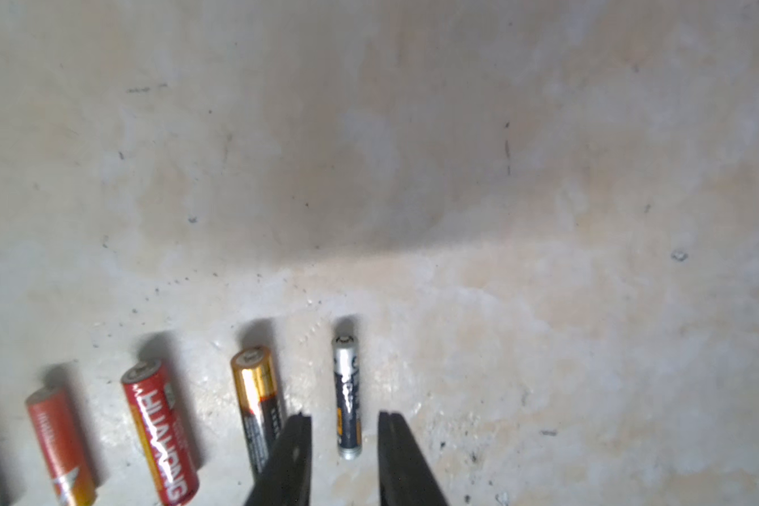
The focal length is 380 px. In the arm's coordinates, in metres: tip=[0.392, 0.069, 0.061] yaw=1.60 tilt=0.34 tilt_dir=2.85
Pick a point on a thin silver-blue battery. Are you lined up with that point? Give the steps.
Thin silver-blue battery: at (346, 399)
Where the gripper would land: (326, 352)
Offset right in the picture: about 0.007 m
Offset up in the picture: about -0.014 m
Picture right, in the arm's axes = (cos(yaw), sin(yaw)) = (cos(1.60), sin(1.60)) = (-0.029, 1.000)
Picture up, in the arm's axes = (-sin(yaw), cos(yaw)) = (-1.000, -0.029)
Move = offset right * picture right + offset up * picture up = 0.007 * (-0.029, 1.000) + (-0.014) * (-1.000, -0.029) = (0.014, 0.007) m
New position = tip + move = (0.392, 0.069) + (0.014, 0.007) = (0.406, 0.076) m
Length of the move = sqrt(0.014^2 + 0.007^2) = 0.016 m
Lined up (within 0.02 m)? 0.016 < 0.02, so yes
